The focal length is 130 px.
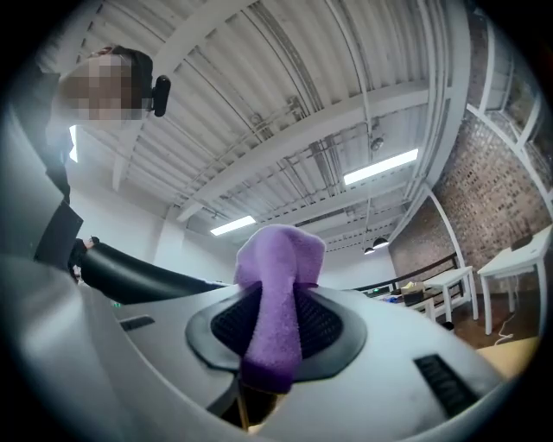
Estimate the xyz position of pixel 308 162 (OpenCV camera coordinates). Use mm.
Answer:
(506, -916, 2034)

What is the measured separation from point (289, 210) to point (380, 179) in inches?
87.42

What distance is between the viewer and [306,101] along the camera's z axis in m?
1.221

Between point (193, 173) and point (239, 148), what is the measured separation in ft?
3.318

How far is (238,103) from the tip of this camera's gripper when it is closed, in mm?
1836

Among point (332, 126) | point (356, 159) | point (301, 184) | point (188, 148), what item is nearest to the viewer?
point (332, 126)

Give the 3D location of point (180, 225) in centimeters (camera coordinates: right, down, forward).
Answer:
(-231.9, 19.1, 266.8)

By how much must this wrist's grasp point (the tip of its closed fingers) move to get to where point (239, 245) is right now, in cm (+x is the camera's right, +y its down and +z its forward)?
(-130.7, 91.8, 425.7)

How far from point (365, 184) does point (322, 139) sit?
153.0 cm

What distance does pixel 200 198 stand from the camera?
7.186 feet

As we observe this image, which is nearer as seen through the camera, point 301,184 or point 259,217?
point 301,184

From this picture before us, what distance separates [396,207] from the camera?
3.216 meters

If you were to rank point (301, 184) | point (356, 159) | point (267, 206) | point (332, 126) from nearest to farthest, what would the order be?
point (332, 126), point (356, 159), point (301, 184), point (267, 206)

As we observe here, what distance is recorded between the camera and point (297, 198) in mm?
2826

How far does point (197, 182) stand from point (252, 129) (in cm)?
146.3

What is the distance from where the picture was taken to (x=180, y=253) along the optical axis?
8.179 ft

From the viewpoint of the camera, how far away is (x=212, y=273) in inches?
126.03

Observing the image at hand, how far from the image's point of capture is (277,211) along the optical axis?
3.218 m

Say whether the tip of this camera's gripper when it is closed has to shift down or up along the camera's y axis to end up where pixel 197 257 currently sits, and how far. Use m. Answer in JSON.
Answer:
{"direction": "down", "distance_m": 0.984}

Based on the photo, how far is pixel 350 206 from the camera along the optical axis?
3060 mm

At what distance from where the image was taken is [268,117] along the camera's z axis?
139.3 cm

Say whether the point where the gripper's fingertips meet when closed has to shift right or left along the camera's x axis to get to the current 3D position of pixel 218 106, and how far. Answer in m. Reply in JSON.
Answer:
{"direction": "left", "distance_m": 0.705}

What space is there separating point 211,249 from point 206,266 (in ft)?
1.672

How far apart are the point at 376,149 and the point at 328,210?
169.8 centimetres

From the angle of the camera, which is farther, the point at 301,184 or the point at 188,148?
the point at 301,184

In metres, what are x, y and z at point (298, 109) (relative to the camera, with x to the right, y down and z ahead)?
(0.256, -1.329, 1.305)

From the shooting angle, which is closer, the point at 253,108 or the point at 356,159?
the point at 253,108
